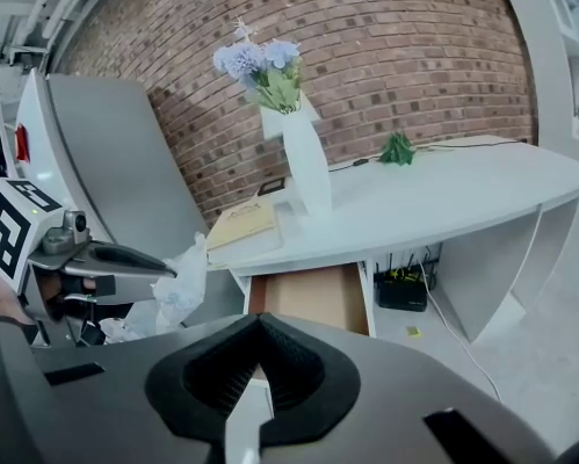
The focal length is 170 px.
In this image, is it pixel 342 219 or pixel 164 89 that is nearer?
pixel 342 219

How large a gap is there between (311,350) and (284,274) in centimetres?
49.5

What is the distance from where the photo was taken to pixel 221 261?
0.32 metres

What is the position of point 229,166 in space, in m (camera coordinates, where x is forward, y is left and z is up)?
(0.813, 0.299, 0.331)

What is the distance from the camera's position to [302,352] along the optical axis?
0.07 meters

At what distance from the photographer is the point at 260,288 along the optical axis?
509 mm

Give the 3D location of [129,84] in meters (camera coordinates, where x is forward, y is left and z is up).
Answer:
(0.445, 0.705, 0.680)

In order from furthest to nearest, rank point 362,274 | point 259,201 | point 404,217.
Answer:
point 259,201
point 362,274
point 404,217

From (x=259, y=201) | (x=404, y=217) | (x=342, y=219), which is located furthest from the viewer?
(x=259, y=201)

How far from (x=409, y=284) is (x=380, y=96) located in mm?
957

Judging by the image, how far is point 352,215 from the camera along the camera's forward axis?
0.35 metres

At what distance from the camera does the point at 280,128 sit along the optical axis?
1.695ft

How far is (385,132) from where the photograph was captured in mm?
682

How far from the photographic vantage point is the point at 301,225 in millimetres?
371

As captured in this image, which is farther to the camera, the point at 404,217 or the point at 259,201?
the point at 259,201

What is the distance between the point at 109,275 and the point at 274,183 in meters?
0.69

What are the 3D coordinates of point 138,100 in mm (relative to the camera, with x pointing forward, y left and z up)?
(509, 677, 614)

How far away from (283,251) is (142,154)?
73.5cm

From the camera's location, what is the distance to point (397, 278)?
968 millimetres

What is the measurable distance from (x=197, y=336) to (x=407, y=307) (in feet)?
3.47

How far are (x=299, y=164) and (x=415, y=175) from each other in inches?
12.95

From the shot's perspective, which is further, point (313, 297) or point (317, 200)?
point (313, 297)

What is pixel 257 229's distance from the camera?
0.30 m
